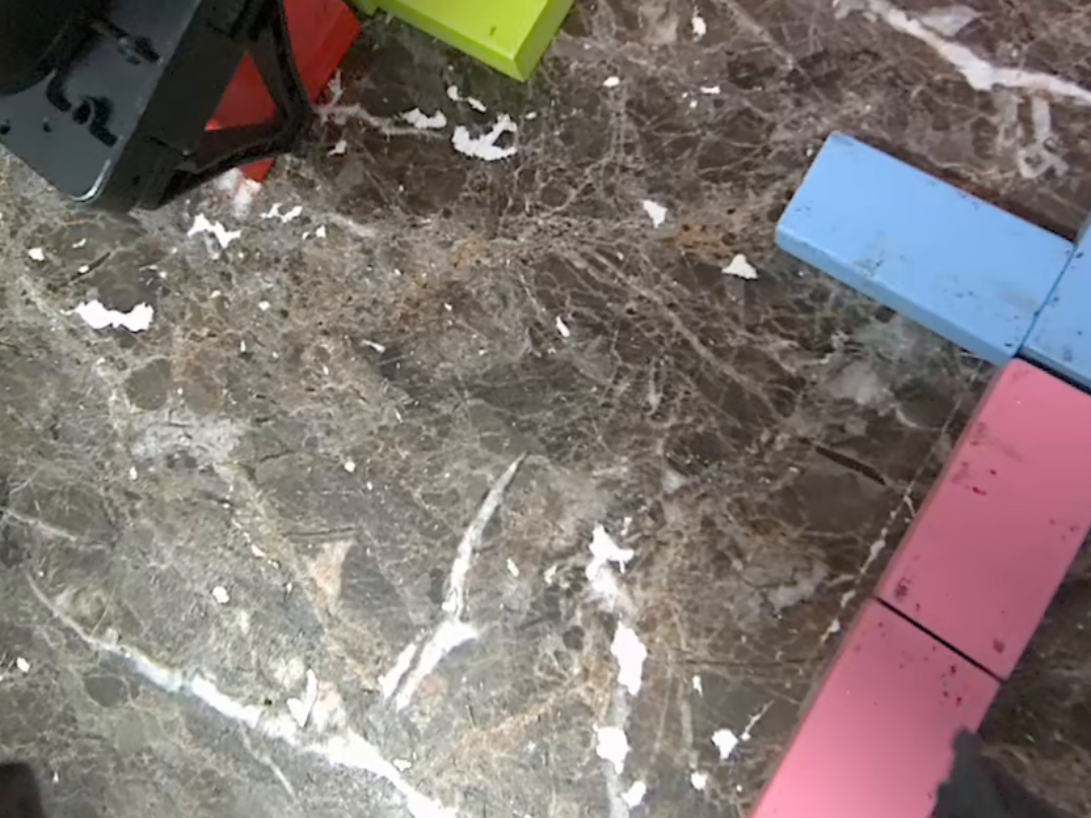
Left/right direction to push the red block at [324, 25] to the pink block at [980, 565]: right.
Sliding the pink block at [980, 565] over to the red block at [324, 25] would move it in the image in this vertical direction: up.
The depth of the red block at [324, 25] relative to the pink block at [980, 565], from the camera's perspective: farther.
